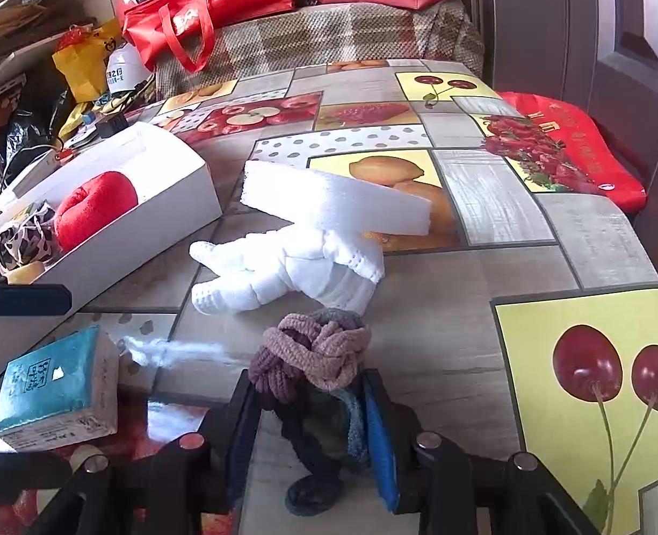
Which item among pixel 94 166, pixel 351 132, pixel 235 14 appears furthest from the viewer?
pixel 235 14

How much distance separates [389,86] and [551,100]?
411mm

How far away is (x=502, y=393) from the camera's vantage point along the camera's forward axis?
11.1cm

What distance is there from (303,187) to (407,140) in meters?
0.186

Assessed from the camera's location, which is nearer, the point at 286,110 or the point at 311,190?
the point at 311,190

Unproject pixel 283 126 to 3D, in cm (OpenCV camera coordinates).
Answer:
(-4.5, -14.9, 32.5)

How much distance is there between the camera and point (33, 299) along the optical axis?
0.407 feet

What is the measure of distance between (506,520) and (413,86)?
44.6 cm

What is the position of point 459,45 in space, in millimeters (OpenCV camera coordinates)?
(259, -437, 505)

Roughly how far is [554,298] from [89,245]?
0.252 meters

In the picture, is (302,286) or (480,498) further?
(302,286)

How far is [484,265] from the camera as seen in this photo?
158 mm

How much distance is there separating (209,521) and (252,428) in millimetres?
46

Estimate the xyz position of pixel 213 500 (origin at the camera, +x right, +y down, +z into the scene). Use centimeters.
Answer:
(-2.6, 5.3, 5.9)

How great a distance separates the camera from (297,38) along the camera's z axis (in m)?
0.571

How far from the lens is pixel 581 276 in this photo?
141 mm

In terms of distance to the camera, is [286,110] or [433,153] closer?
[433,153]

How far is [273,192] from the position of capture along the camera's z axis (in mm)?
126

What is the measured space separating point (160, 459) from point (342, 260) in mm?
94

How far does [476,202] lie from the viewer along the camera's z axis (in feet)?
0.634

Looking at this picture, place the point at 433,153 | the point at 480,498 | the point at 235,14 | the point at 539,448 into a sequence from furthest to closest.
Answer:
the point at 235,14 → the point at 433,153 → the point at 539,448 → the point at 480,498

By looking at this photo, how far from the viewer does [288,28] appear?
1.830 feet

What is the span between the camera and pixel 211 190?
0.658ft
